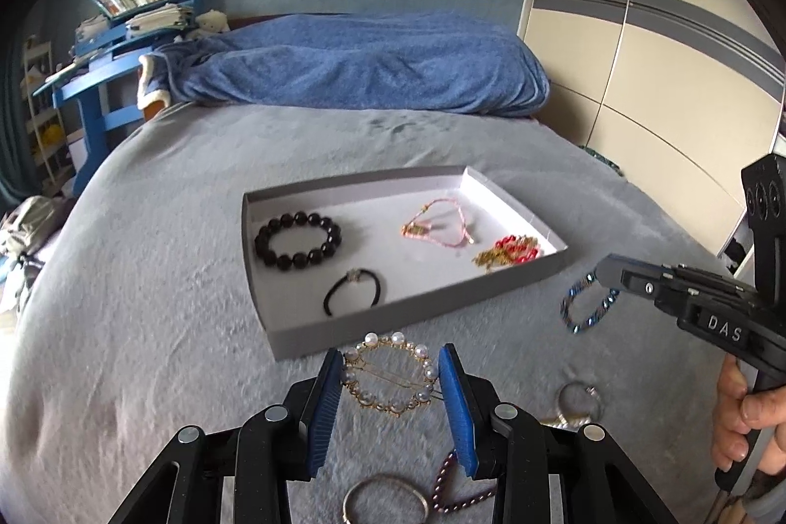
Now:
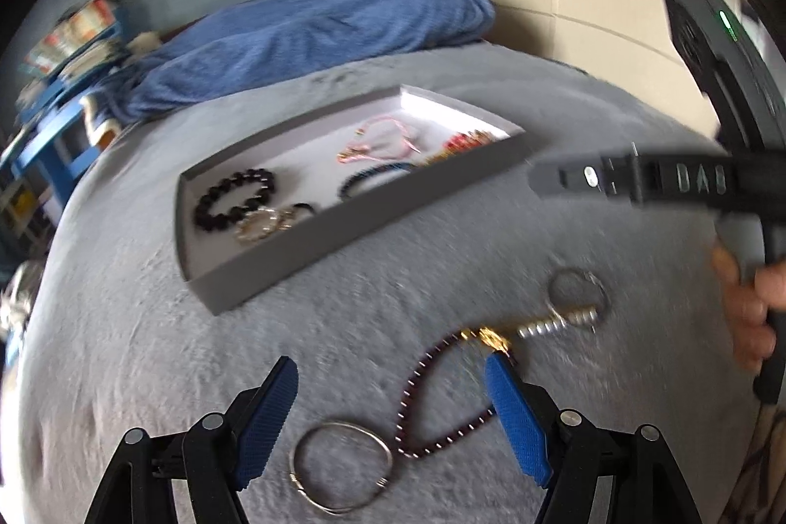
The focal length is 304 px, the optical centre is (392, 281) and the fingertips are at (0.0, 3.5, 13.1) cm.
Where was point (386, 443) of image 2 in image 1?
[425, 499]
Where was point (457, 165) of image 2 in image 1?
[510, 275]
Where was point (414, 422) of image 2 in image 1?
[448, 486]
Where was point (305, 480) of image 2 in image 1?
[354, 521]
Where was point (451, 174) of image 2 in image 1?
[503, 281]
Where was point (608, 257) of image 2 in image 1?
[608, 375]
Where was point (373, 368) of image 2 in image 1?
[421, 439]
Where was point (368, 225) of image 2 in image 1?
[428, 313]
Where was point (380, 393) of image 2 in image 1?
[425, 461]
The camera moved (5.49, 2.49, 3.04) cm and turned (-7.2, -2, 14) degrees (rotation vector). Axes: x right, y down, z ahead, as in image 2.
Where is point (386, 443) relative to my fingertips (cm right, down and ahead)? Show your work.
In image 1: (425, 499)
Lens distortion: too large to triangulate
Estimated depth ≈ 12.5 cm
Right of the camera ≈ -0.3 cm
Down from the camera ≈ 7.4 cm
From the fingertips = (right, down, depth) - fingertips = (-0.3, 7.4, 12.5) - (0.0, 3.5, 13.1) = (-0.3, 3.9, -0.6) cm
Between the fingers? no
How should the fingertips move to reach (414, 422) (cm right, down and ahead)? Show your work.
In image 1: (448, 486)
Lens distortion: too large to triangulate
Estimated depth ≈ 13.0 cm
Right of the camera ≈ 1.0 cm
Down from the camera ≈ 6.6 cm
From the fingertips = (right, down, depth) - fingertips = (1.0, 6.6, 13.0) - (0.0, 3.5, 13.1) = (1.0, 3.1, -0.1) cm
Between the fingers? no
